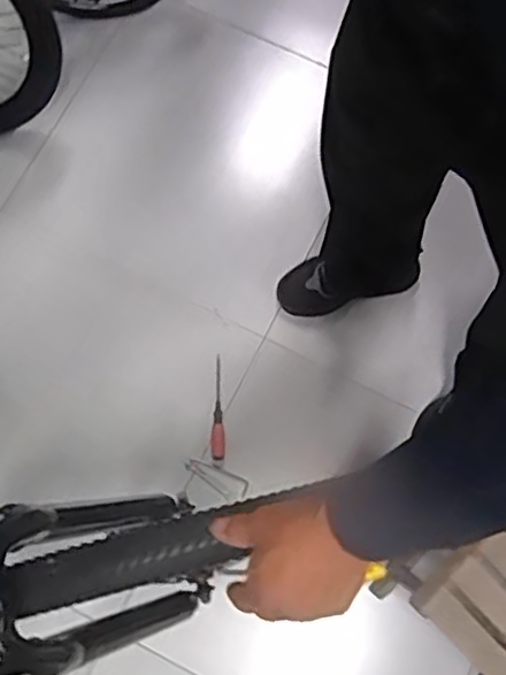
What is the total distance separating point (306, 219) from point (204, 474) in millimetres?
545

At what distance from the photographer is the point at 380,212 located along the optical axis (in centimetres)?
106.8

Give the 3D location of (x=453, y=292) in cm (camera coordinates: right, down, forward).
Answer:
(37.6, -8.4, 128.9)

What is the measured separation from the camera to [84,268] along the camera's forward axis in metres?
1.404

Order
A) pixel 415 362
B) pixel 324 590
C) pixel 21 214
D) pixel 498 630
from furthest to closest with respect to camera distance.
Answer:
pixel 21 214
pixel 415 362
pixel 498 630
pixel 324 590

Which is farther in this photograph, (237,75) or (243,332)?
(237,75)

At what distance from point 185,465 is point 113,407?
0.562 feet

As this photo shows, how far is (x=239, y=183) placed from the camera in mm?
1463

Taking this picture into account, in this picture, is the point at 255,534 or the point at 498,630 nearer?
the point at 255,534

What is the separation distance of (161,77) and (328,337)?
0.680 m

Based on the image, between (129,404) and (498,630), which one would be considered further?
(129,404)

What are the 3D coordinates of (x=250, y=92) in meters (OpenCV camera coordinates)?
(-0.005, -0.527, 1.514)

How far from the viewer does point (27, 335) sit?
1355 mm

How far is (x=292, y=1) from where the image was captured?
174.7cm

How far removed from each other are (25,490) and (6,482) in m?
0.036

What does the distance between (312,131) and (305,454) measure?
67.4cm

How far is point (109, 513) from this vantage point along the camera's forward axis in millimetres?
788

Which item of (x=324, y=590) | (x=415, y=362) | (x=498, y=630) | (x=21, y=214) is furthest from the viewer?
(x=21, y=214)

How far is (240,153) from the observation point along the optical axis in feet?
4.885

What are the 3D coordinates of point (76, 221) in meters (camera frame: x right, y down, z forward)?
(-0.357, -0.235, 1.436)

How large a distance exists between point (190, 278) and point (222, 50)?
0.532 metres

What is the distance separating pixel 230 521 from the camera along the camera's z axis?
592mm

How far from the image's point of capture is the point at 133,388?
1.314 meters
